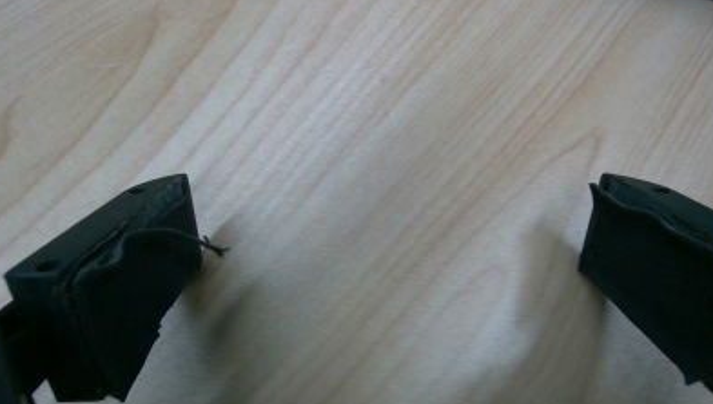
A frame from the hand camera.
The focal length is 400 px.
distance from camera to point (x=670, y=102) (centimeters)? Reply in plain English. Looking through the camera, point (x=670, y=102) is about 11.1 cm away.
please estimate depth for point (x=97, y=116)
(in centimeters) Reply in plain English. Point (x=97, y=116) sits 11.1 cm from the camera.
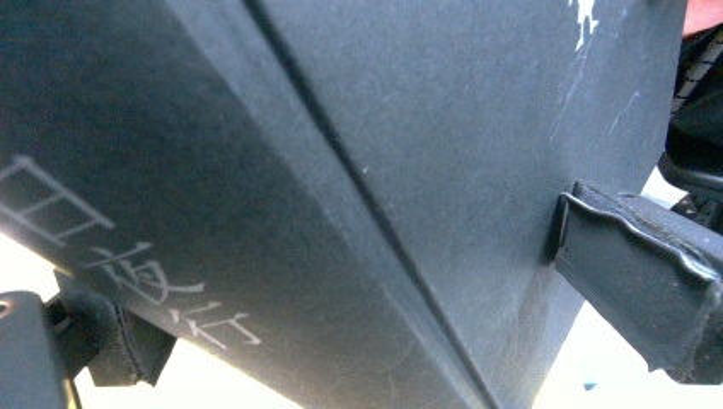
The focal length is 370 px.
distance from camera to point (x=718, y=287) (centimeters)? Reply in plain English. Looking through the camera, point (x=718, y=287) is about 6.0 cm away.
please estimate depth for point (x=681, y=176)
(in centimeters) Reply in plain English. Point (x=681, y=176) sits 31.0 cm from the camera.
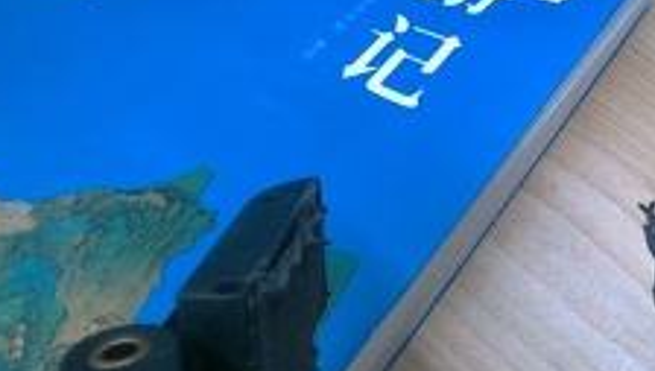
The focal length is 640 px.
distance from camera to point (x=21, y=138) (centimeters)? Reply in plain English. Looking through the camera, point (x=21, y=138) is about 15.3 cm away.
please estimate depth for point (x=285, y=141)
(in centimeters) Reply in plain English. Point (x=285, y=141) sits 14.4 cm from the camera.
